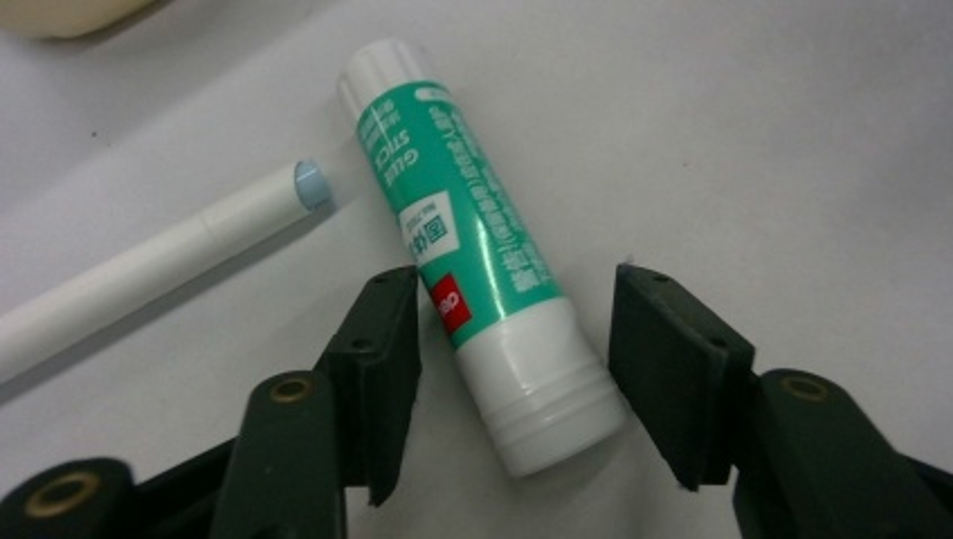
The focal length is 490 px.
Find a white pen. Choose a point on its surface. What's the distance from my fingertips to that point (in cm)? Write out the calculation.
Where the fingertips would meet: pixel (517, 302), depth ≈ 11.4 cm
White pen: pixel (48, 324), depth ≈ 10.3 cm
Forward = object depth − fingertip depth = 10.3 − 11.4 = -1.1 cm
Right of the fingertips ≈ -10.1 cm
Down from the fingertips ≈ 0.4 cm
Distance = √(forward² + right² + down²) = √((-1.1)² + (-10.1)² + 0.4²) = 10.2 cm
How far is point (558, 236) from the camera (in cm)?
12.2
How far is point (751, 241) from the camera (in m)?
0.122
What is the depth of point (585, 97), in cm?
13.7
